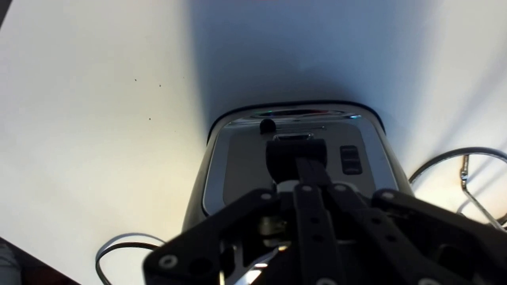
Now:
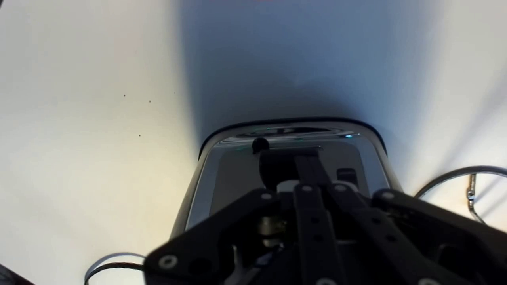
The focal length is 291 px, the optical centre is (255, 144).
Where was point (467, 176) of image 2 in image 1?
[461, 157]
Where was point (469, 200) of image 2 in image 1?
[462, 180]
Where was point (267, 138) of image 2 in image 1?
[274, 120]
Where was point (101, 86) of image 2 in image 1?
[114, 71]
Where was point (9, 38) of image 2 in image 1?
[25, 24]
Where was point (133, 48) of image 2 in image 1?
[145, 34]
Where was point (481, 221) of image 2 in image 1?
[474, 201]
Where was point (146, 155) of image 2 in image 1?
[156, 138]
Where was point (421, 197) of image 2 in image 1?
[418, 177]
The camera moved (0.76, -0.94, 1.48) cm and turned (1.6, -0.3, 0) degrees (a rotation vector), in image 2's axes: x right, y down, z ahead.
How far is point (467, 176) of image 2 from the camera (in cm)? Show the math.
Match in image 1: (461, 157)
Lens distortion: small
Without the rotation = (461, 157) rotated by (-1.6, 0.3, 0) degrees = (464, 165)
Disparity in y = 165 - 176 = -11 px
Pixels from centre = 165 - 144 = 21 px
Depth = (focal length * move down - pixels from centre * move ahead) / disparity = (291 * (-0.94) - 21 * 1.48) / (-11) = (-273.54 - 31.08) / (-11) = -304.62 / (-11) = 27.7 cm
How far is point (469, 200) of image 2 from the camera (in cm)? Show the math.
Match in image 1: (462, 180)
Lens distortion: small
Without the rotation = (462, 180) rotated by (-1.6, 0.3, 0) degrees = (465, 188)
Disparity in y = 188 - 200 = -12 px
Pixels from centre = 188 - 144 = 44 px
Depth = (focal length * move down - pixels from centre * move ahead) / disparity = (291 * (-0.94) - 44 * 1.48) / (-12) = (-273.54 - 65.12) / (-12) = -338.66 / (-12) = 28.2 cm
